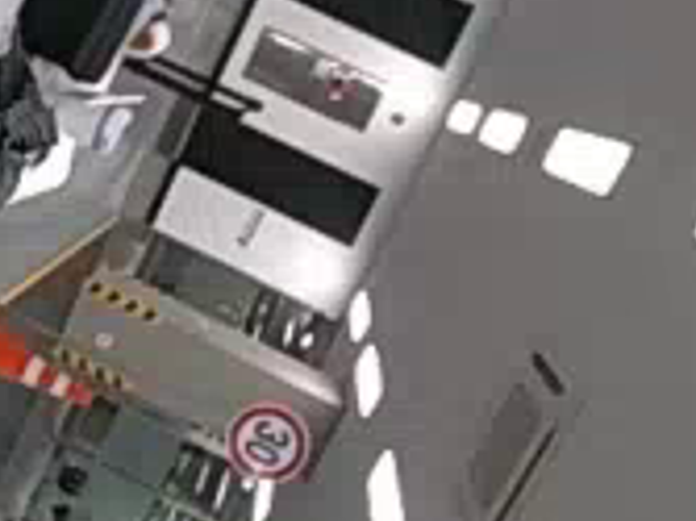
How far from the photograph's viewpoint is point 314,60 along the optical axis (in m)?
8.450

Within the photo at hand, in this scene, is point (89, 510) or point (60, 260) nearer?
point (60, 260)

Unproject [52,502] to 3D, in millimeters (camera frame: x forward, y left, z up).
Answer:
(8792, 2965, -2436)

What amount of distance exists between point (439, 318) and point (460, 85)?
10.383 feet

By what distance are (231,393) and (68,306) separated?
150.2 cm

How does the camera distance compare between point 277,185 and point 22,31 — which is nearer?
point 22,31

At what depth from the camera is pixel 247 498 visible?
29.844ft

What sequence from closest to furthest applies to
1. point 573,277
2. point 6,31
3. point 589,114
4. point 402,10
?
point 6,31
point 573,277
point 589,114
point 402,10

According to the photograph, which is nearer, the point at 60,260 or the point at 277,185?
the point at 60,260

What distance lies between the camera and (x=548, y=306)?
4680mm

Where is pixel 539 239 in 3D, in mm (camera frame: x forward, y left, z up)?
(5203, -1009, 123)

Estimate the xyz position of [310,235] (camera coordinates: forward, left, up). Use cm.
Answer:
(876.2, 39.3, 24.7)

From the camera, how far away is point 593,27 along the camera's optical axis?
20.102ft

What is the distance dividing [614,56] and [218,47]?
3.974m

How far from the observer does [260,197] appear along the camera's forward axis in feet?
28.288

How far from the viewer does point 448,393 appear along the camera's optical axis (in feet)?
17.750

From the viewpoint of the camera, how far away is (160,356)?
701.5 centimetres

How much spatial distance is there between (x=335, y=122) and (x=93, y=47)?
7.352m

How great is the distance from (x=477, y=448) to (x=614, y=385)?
1.131 metres

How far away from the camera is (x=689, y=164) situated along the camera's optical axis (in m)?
3.966

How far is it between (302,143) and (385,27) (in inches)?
52.10

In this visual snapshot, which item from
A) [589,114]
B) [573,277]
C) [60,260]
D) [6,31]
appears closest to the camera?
[6,31]

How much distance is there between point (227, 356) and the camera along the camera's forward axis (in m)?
7.101
